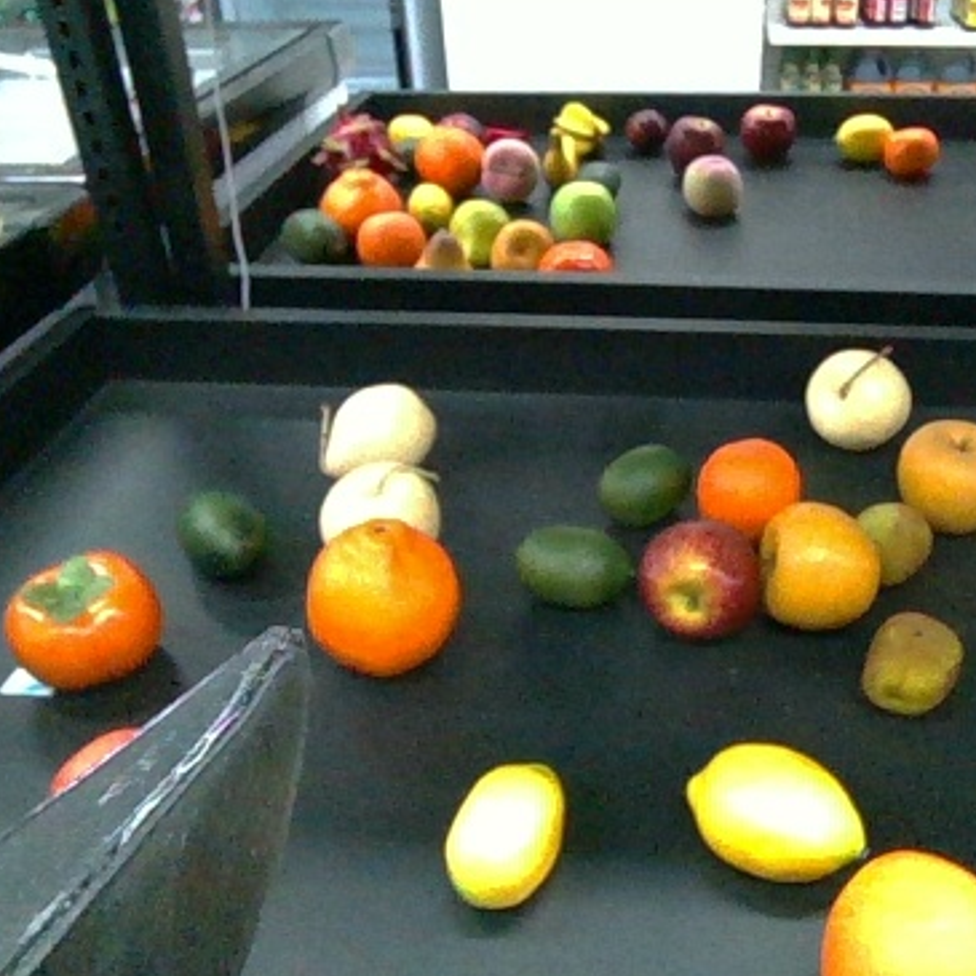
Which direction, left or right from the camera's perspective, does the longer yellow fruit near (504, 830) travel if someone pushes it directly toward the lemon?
Right
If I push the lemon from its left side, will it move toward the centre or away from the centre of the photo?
Away from the centre
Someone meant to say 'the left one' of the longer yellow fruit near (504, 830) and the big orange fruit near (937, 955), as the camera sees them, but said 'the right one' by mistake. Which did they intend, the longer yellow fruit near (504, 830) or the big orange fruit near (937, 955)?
The longer yellow fruit
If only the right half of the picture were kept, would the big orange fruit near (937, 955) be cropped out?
No
